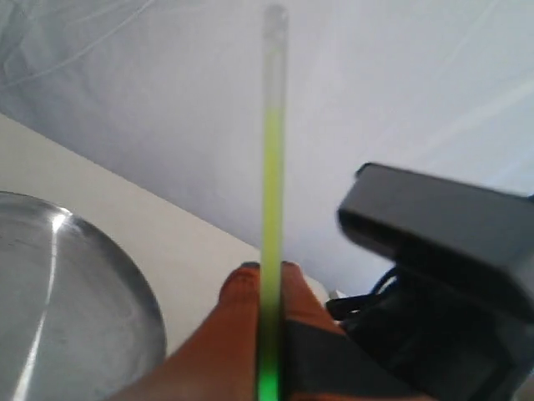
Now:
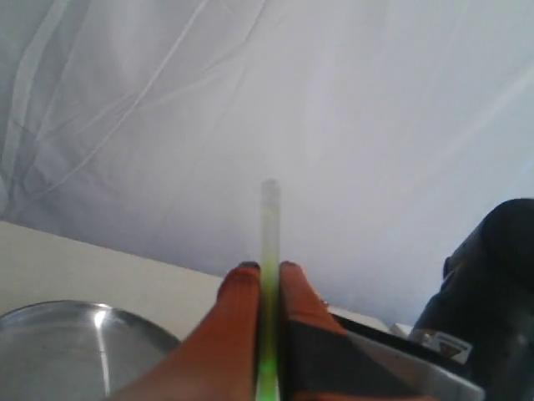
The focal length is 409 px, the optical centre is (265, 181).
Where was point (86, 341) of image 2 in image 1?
[40, 240]
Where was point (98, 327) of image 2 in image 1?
[55, 230]
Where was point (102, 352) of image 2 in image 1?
[53, 256]
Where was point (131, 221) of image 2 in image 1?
[108, 133]
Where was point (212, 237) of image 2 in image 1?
[187, 171]
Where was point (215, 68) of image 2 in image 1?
out of view
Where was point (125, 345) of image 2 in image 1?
[79, 254]
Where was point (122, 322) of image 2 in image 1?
[78, 230]
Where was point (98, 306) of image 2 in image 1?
[58, 209]
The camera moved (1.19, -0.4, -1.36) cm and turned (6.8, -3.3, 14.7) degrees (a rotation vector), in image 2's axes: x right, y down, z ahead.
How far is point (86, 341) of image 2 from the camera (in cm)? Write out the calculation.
Match in image 1: (40, 240)
Lens distortion: small
Corrected for the turn = (40, 240) rotated by (-6.8, 3.3, -14.7) degrees = (91, 341)
Disparity in x = 91 - 86 = 5 px, too small to triangulate
Estimated depth ≈ 45.4 cm
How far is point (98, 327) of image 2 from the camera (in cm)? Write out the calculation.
Match in image 1: (55, 230)
Lens distortion: small
Corrected for the turn = (55, 230) rotated by (-6.8, 3.3, -14.7) degrees = (104, 327)
Disparity in x = 104 - 98 = 6 px, too small to triangulate
Estimated depth ≈ 48.2 cm
